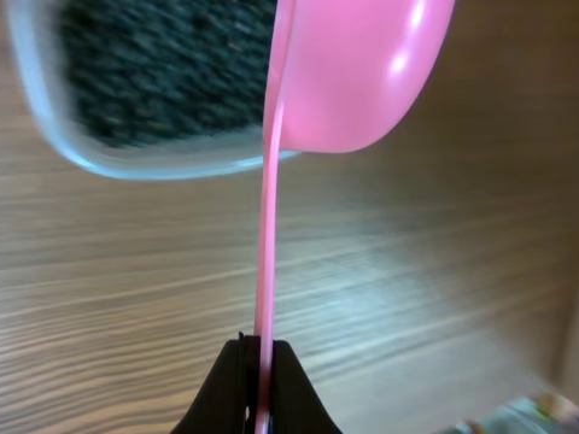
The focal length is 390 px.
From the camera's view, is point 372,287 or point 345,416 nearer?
point 372,287

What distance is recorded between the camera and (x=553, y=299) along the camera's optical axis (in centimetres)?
50.9

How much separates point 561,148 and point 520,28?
0.469 feet

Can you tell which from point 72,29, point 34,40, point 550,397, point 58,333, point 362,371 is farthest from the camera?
point 550,397

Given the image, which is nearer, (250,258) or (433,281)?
(250,258)

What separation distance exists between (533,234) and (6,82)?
20.11 inches

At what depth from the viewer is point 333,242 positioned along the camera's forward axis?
35.1 cm

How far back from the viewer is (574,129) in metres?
0.432

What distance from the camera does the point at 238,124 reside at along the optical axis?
0.255 m

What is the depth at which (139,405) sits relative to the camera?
32.0 centimetres

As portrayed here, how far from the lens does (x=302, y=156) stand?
314 mm

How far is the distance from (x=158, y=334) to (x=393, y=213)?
23.1cm

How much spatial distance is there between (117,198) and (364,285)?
0.775 feet

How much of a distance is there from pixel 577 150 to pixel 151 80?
448 mm

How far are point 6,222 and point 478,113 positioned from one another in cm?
39.5

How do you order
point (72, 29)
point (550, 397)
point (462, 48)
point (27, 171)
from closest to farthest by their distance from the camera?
point (72, 29) < point (27, 171) < point (462, 48) < point (550, 397)

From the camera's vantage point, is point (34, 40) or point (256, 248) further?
point (256, 248)

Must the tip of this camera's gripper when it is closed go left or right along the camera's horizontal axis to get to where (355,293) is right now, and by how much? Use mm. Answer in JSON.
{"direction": "right", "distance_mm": 69}

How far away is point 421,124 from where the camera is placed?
1.154 ft

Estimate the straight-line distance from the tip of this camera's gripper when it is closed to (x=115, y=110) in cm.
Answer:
16.8

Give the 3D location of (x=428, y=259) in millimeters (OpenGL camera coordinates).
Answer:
(139, -43, -403)

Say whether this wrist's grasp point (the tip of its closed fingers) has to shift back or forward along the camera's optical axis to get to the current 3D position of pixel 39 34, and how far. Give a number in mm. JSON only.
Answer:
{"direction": "forward", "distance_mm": 72}

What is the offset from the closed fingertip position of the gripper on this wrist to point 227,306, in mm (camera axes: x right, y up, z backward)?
(-45, -41, -231)

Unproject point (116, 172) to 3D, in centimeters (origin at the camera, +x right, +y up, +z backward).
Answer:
(-8.8, 2.2, -19.3)

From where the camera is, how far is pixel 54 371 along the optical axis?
0.927 ft

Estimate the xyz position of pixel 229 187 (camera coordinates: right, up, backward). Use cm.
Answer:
(-4.6, 2.3, -29.7)

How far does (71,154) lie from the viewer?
182mm
